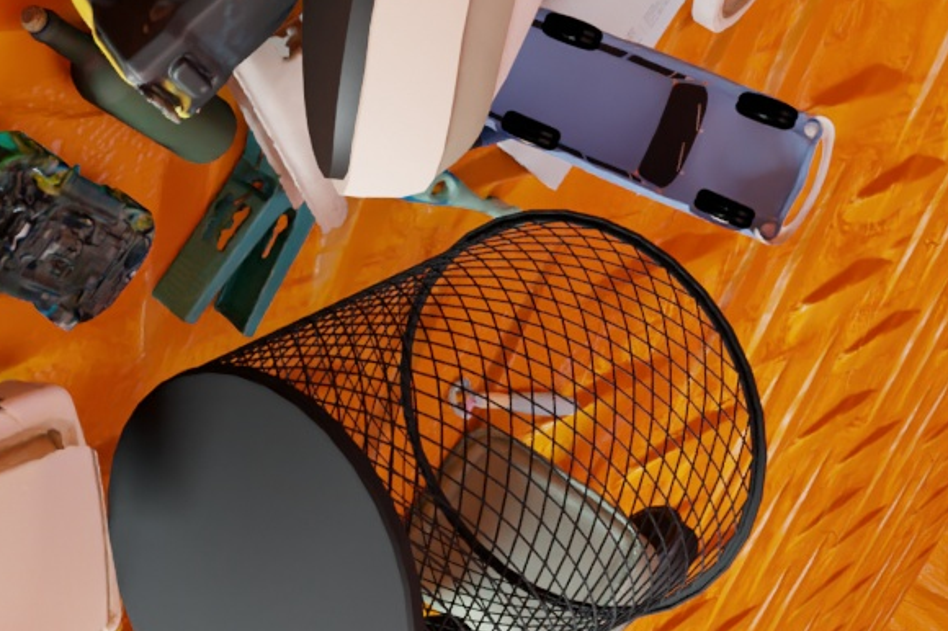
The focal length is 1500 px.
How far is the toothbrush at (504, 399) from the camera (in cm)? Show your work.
Edges: (447, 393), (575, 412)
Real size parallel to the image plane ~ 7.4 cm
Apparent size = sqrt((575 - 447)**2 + (412 - 393)**2) = 129 px
Distance from the camera = focal length * real size / apparent size = 1500 * 7.4 / 129 = 86.0 cm
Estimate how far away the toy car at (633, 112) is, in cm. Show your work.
Edges: (509, 74), (822, 180)
Real size parallel to the image plane ~ 13.4 cm
Apparent size = sqrt((822 - 509)**2 + (180 - 74)**2) = 330 px
Distance from the camera = focal length * real size / apparent size = 1500 * 13.4 / 330 = 60.9 cm
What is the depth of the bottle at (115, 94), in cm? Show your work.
Edges: (22, 24), (237, 134)
Real size parallel to the image plane ~ 7.6 cm
Apparent size = sqrt((237 - 22)**2 + (134 - 24)**2) = 242 px
Distance from the camera = focal length * real size / apparent size = 1500 * 7.6 / 242 = 47.1 cm
